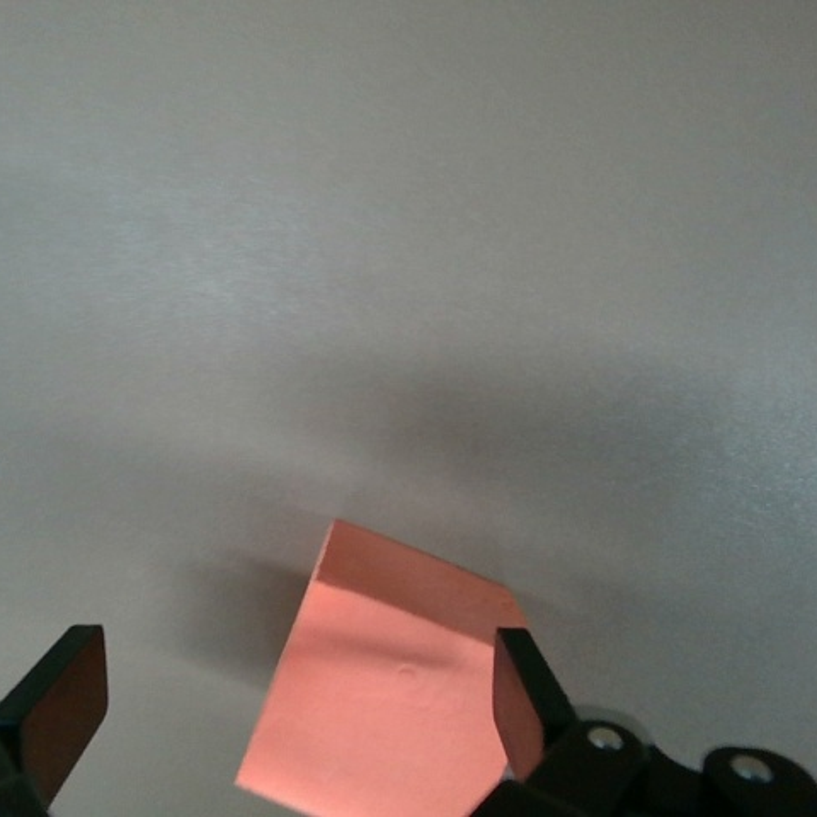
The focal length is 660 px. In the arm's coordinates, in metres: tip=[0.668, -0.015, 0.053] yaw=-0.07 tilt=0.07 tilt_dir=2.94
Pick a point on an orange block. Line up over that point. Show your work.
Orange block: at (375, 727)
Going straight down, the gripper lands at: (299, 665)
Gap right in the image ≈ 0.019 m
Gap up in the image ≈ -0.016 m
Image right, in the arm's axes = (cos(yaw), sin(yaw)) = (cos(-0.07), sin(-0.07)) = (0.998, -0.070)
Image up, in the arm's axes = (-sin(yaw), cos(yaw)) = (0.070, 0.998)
Move = gap right · image right + gap up · image up = 0.019 · (0.998, -0.070) + (-0.016) · (0.070, 0.998) = (0.018, -0.017) m
New position = tip + move = (0.668, -0.015) + (0.018, -0.017) = (0.686, -0.032) m
Distance to move = √(0.018² + (-0.017)²) = 0.025 m
Lined up before moving (within 0.02 m)? 0.025 ≥ 0.02, so no
